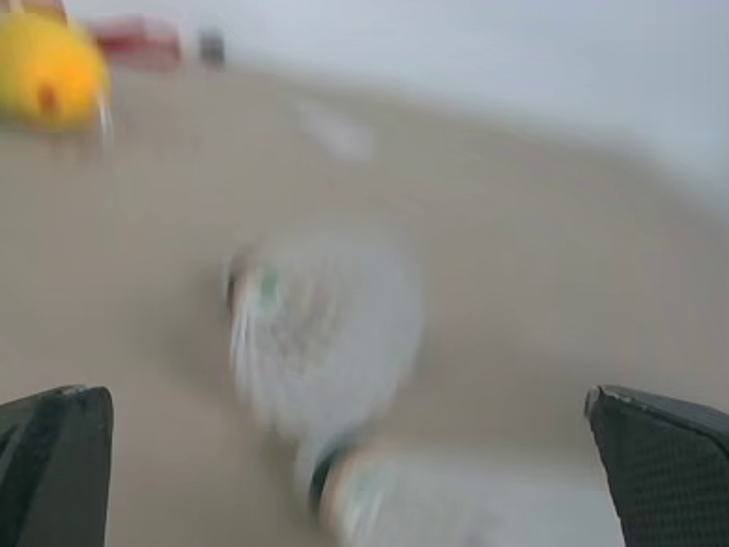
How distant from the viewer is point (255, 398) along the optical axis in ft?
0.68

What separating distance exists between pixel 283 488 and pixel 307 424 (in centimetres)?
2.7

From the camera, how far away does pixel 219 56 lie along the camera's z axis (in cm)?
54.6

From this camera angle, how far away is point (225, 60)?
1.768ft

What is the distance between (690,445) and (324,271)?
15.5 centimetres

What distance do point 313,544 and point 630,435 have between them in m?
0.10

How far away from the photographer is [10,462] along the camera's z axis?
0.07 metres

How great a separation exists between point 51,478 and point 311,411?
5.68 inches

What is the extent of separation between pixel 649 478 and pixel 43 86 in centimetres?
34.4

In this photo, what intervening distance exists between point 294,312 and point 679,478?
144mm

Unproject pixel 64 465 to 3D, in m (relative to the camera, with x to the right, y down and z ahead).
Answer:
(-0.032, 0.020, 0.073)

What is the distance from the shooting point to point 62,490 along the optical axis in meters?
0.07

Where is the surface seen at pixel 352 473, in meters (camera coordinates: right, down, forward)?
(-0.003, 0.044, 0.160)

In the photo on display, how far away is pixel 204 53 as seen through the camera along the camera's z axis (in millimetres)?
548

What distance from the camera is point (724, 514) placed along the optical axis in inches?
2.97

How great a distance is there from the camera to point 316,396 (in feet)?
0.70

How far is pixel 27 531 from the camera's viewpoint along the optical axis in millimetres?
61

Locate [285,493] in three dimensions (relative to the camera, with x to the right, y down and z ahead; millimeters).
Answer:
(-20, 56, 181)
